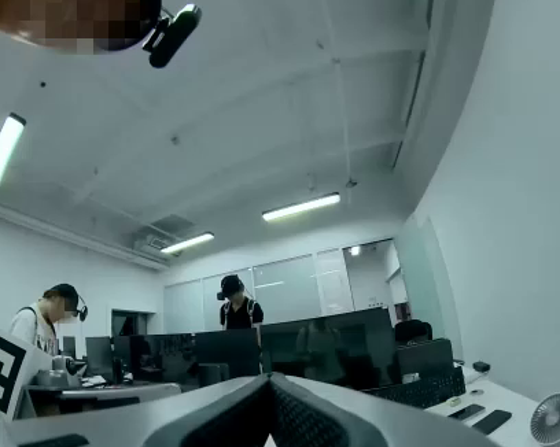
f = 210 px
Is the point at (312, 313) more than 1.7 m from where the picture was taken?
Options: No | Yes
Yes
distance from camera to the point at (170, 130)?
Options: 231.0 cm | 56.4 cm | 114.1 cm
231.0 cm
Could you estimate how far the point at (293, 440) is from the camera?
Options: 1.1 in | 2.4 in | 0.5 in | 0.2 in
2.4 in
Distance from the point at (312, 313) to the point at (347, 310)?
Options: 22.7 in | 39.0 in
22.7 in
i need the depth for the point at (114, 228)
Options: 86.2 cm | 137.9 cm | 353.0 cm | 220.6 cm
353.0 cm
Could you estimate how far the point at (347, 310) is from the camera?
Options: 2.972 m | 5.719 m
2.972 m
